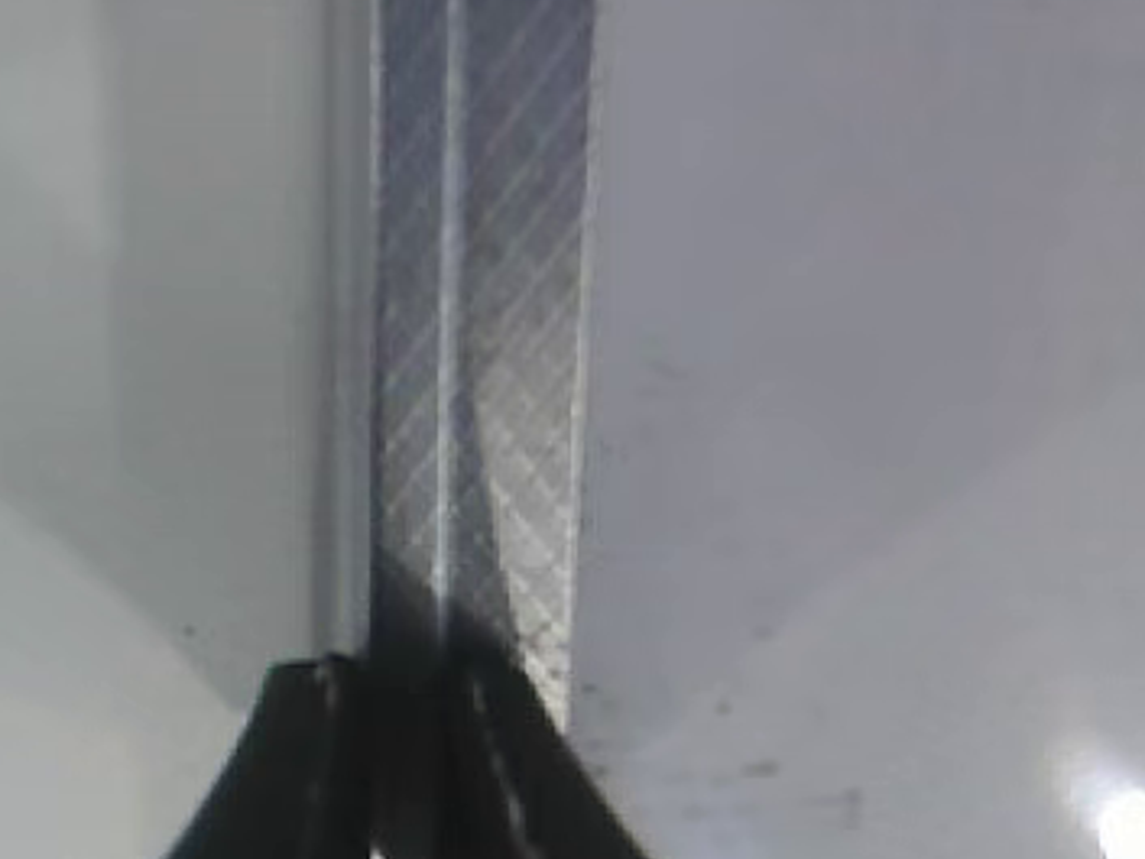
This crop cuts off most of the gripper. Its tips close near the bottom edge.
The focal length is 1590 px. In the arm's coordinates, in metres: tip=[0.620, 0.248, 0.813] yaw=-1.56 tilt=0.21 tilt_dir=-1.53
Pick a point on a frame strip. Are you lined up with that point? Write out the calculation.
Frame strip: pixel (484, 124)
Spot straight below the gripper: (342, 657)
Offset right in the image: about 0.011 m
Offset up in the image: about 0.049 m
Image right, in the arm's axes = (cos(yaw), sin(yaw)) = (cos(-1.56), sin(-1.56)) = (0.011, -1.000)
Image up, in the arm's axes = (-sin(yaw), cos(yaw)) = (1.000, 0.011)
Move = offset right * image right + offset up * image up = 0.011 * (0.011, -1.000) + 0.049 * (1.000, 0.011) = (0.049, -0.010) m
New position = tip + move = (0.620, 0.248) + (0.049, -0.010) = (0.669, 0.238) m
Distance to move = sqrt(0.049^2 + (-0.010)^2) = 0.050 m
Lined up (within 0.02 m)? 0.050 >= 0.02, so no
